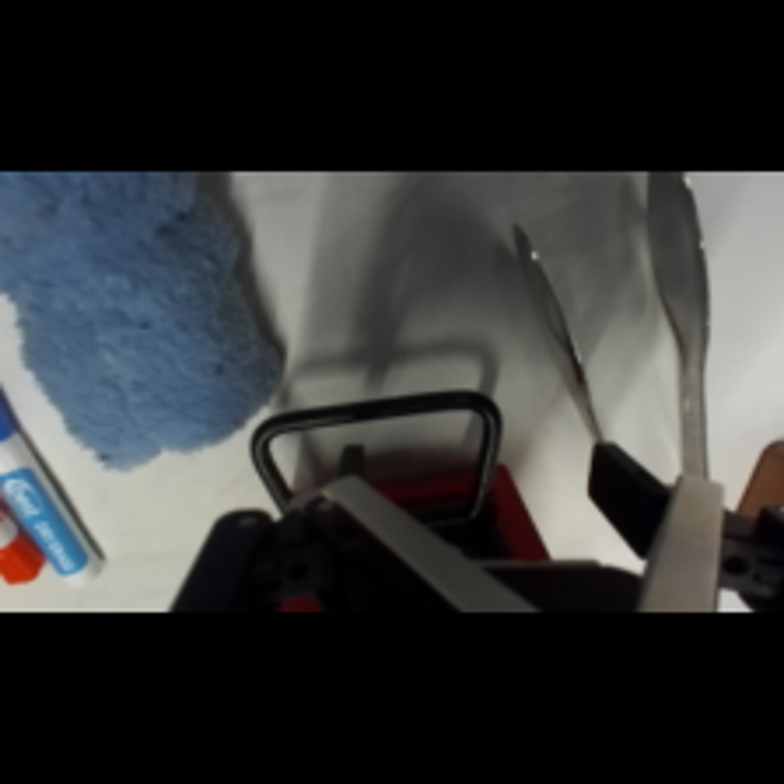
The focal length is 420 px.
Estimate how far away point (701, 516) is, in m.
0.092
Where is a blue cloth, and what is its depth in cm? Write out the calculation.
Pixel: (138, 323)
Endpoints: (24, 335), (234, 266)
Apparent size = √((234 − 24)² + (335 − 266)²) = 221 px
True size ≈ 6.8 cm
Distance from the camera = focal length × true size / apparent size = 420 × 6.8 / 221 = 12.9 cm
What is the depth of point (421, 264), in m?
0.171
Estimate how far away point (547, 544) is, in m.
0.258
